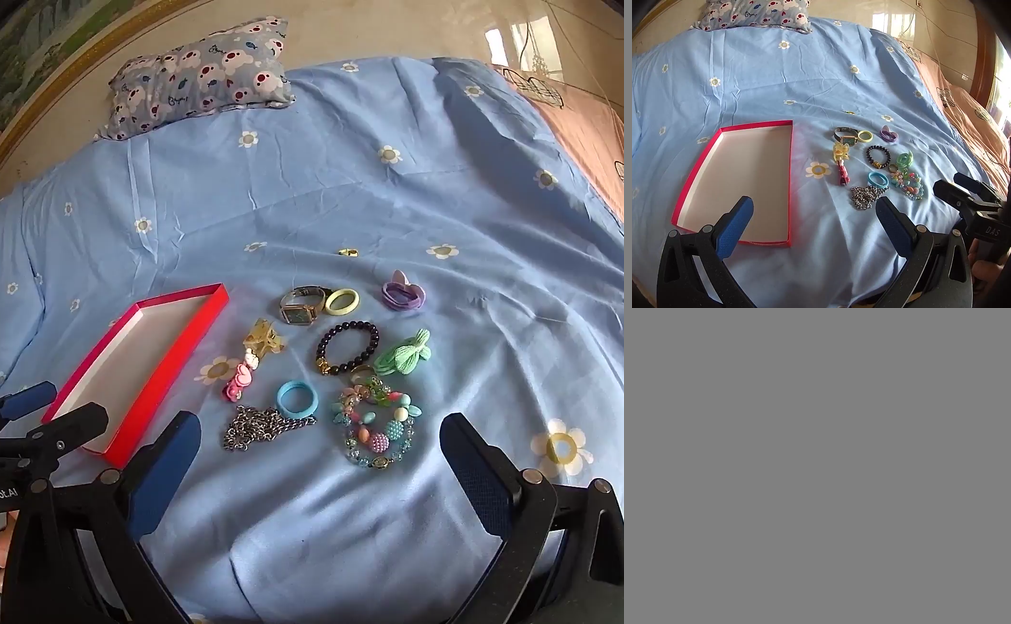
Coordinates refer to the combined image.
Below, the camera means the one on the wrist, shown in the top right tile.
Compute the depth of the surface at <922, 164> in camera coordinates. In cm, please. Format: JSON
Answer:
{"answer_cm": 27.4}
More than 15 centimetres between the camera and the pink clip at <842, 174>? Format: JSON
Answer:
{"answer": true}
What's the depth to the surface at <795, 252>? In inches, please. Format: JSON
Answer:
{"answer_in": 6.0}
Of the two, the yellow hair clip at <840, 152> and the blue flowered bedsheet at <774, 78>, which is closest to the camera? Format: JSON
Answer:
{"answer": "yellow hair clip"}
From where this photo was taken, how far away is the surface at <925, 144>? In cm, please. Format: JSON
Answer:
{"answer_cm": 33.0}
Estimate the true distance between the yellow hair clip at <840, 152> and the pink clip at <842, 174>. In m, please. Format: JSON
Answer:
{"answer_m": 0.053}
